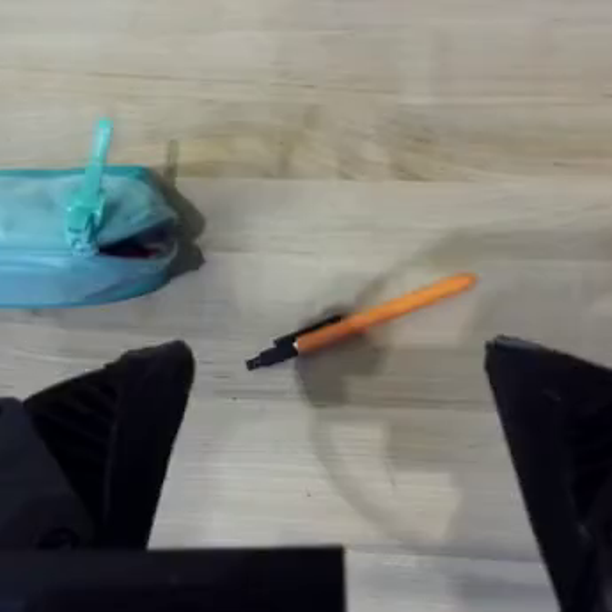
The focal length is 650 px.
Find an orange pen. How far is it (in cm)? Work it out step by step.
Location: (339, 327)
Edge pixels: (246, 364), (470, 274)
Apparent span = √((470 − 246)² + (364 − 274)²) = 241 px
Real span ≈ 14.5 cm
Depth = focal length × real span / apparent span = 650 × 14.5 / 241 = 39.1 cm
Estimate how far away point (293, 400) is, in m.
0.399
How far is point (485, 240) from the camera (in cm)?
38.6
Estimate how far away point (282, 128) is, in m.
0.398
